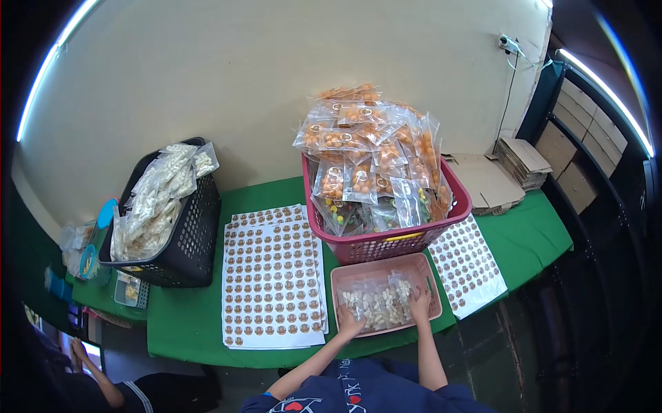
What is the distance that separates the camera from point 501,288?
621 millimetres

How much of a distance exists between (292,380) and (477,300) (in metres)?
0.69

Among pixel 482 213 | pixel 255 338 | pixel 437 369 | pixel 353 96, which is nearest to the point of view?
pixel 437 369

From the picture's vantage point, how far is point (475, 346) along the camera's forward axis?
1064 millimetres

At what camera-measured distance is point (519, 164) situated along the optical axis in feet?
2.80

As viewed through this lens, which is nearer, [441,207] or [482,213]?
[441,207]

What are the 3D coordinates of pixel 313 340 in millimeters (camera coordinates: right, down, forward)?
(-66, 403, 557)

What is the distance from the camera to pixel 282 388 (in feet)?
0.99

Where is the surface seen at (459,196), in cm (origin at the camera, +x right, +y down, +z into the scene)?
(35.2, -3.8, 52.0)

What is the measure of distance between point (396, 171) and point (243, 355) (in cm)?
74.3

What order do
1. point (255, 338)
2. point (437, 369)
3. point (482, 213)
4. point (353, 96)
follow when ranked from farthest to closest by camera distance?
point (482, 213) → point (353, 96) → point (255, 338) → point (437, 369)

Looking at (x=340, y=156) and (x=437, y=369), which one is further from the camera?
(x=340, y=156)

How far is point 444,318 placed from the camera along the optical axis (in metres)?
0.57

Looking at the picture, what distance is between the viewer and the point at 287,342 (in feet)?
1.81

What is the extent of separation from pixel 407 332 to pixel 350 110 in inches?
28.18

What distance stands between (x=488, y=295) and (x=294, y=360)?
0.74m

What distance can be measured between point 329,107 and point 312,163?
0.653 feet

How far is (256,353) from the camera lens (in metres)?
0.52

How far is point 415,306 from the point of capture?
0.51 m

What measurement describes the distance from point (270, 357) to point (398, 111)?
88.4 cm

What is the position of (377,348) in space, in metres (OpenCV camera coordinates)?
(0.131, 0.428, 0.540)

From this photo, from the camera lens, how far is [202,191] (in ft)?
2.13

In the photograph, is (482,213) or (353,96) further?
(482,213)
